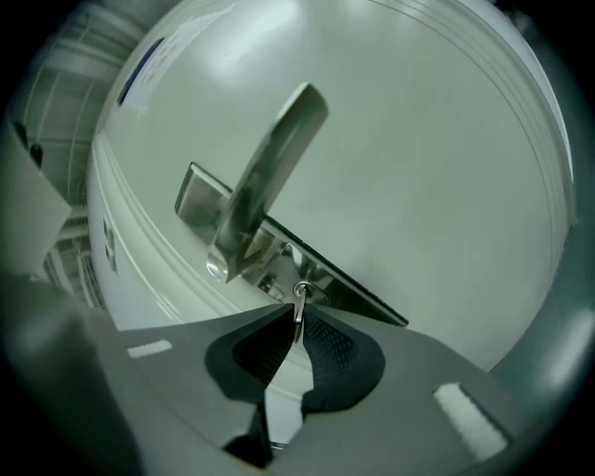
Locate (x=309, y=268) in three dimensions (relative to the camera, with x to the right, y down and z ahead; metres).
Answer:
(0.009, 0.028, 0.123)

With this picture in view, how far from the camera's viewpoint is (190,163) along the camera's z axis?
0.132 m

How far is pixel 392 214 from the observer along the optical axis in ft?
0.357

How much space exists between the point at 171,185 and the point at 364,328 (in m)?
0.251

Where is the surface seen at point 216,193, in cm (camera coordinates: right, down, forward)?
(-8.3, -4.3, 12.6)

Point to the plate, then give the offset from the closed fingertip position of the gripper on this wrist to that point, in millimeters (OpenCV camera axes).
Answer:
(350,290), offset (54, -3, 14)

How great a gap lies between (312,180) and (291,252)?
0.212 feet

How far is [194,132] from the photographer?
0.123m

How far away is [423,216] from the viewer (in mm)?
103

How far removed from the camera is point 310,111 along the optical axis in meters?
0.050

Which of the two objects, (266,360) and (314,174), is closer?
(266,360)

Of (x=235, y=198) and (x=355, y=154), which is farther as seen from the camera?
(x=355, y=154)

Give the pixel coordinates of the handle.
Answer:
(271, 177)

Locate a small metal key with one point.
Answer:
[298, 312]

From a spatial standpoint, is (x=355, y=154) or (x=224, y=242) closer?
(x=224, y=242)

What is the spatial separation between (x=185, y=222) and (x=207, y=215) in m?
0.042

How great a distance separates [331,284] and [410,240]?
84 mm

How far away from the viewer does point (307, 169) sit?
113 mm

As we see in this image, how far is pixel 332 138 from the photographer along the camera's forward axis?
0.104m

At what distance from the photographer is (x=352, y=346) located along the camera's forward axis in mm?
55
